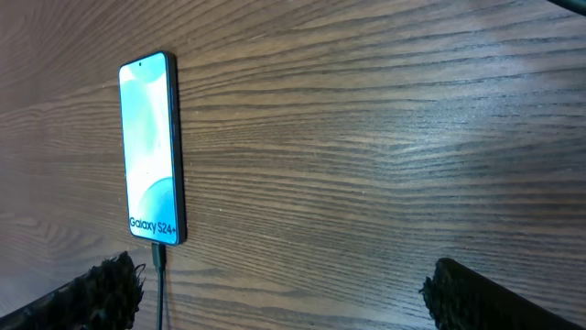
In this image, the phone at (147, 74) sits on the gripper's left.
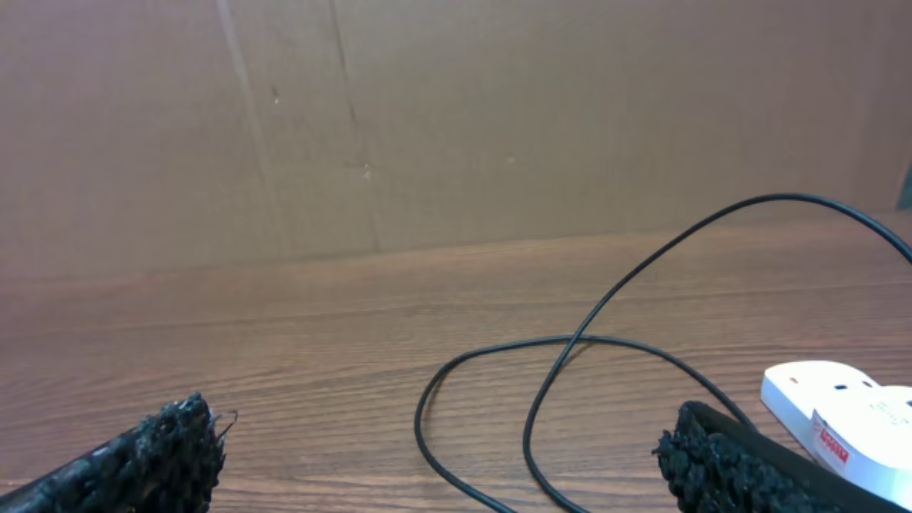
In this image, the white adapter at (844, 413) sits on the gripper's right.
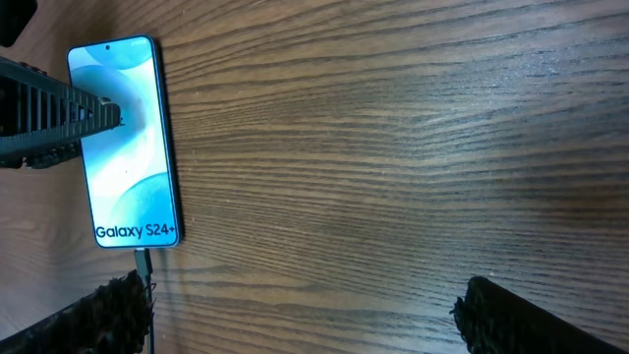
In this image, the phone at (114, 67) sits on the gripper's left.
